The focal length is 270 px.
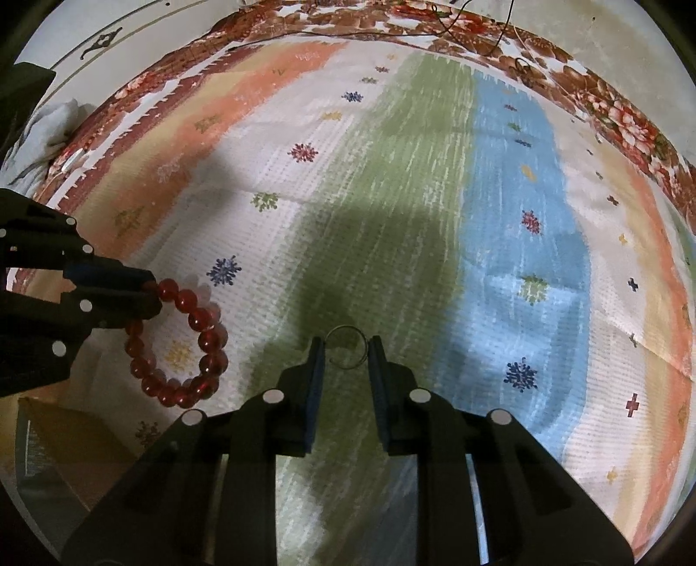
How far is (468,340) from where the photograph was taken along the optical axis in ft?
0.440

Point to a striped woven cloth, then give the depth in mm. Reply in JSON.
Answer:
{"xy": [522, 270], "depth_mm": 150}

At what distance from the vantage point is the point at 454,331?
0.137 meters

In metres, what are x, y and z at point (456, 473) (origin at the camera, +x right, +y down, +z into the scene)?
(0.026, 0.046, 0.048)

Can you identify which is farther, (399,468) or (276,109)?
(276,109)

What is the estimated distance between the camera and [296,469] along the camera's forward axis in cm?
10.8

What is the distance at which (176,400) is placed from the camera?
11.1 centimetres

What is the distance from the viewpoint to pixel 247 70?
29.6 cm

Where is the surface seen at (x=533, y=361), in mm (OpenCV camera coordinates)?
(110, 47, 125)

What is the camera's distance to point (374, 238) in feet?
0.529

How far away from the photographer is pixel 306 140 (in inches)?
8.01

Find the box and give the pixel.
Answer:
[52,440]

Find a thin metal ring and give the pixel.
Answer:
[346,326]

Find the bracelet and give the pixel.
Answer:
[205, 344]

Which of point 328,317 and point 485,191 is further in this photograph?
point 485,191

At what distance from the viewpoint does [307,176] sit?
18.5 centimetres

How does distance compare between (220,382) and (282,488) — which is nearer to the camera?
(282,488)

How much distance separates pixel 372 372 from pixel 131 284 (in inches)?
5.28

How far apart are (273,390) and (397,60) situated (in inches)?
17.46

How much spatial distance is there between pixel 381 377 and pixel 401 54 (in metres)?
0.467

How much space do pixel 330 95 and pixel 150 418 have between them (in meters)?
0.330
